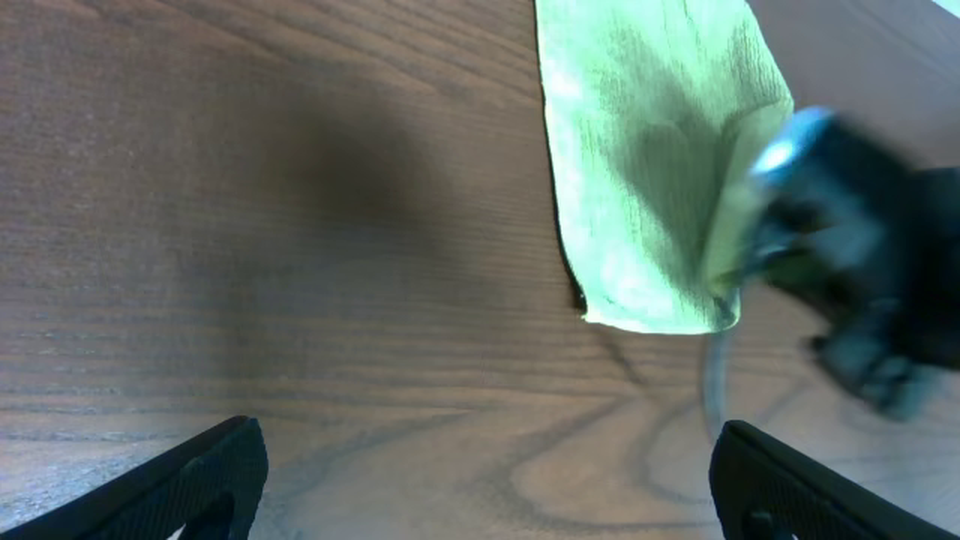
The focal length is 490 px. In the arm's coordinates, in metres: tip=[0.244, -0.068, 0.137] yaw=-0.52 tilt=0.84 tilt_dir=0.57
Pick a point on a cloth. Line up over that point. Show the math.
Cloth: at (668, 95)
Where the gripper would land: (329, 419)
Error right in the image ≈ 0.229 m
Error up in the image ≈ 0.240 m
Image right, in the arm's axes = (cos(yaw), sin(yaw)) = (cos(-0.52), sin(-0.52)) = (0.868, -0.497)
Image up, in the arm's axes = (-sin(yaw), cos(yaw)) = (0.497, 0.868)
Move = error right * image right + error up * image up = 0.229 * (0.868, -0.497) + 0.240 * (0.497, 0.868) = (0.318, 0.095) m
Goal = tip + move = (0.244, -0.068) + (0.318, 0.095) = (0.562, 0.027) m
Length of the move = sqrt(0.318^2 + 0.095^2) = 0.332 m
Lined up to begin with (within 0.02 m)? 0.332 >= 0.02, so no
